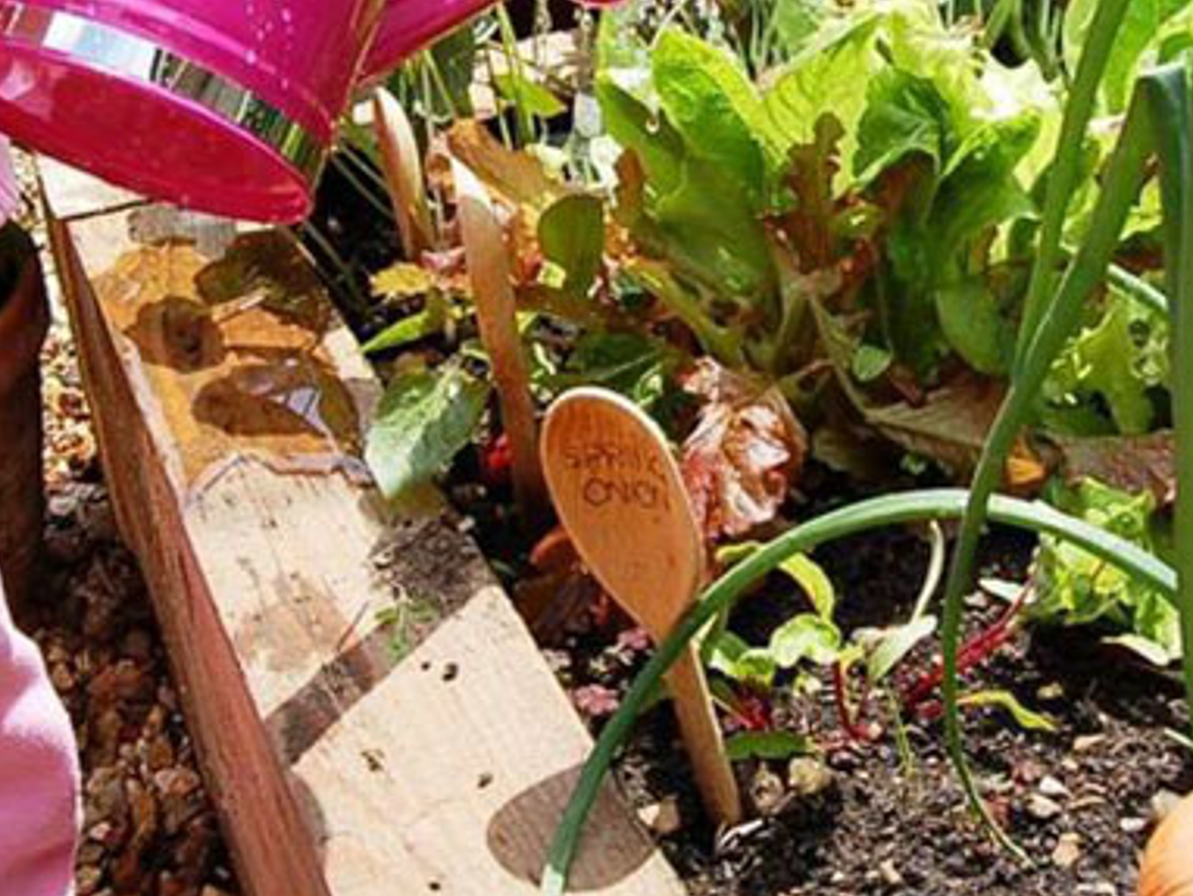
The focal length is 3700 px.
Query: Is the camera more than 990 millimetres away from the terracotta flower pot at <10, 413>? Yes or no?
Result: yes
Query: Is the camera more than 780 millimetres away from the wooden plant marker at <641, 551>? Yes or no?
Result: yes
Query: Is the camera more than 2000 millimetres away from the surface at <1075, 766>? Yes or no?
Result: no
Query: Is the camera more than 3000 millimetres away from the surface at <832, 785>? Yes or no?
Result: no
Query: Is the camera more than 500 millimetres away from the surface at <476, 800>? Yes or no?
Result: yes
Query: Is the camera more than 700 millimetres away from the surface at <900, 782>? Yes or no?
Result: yes
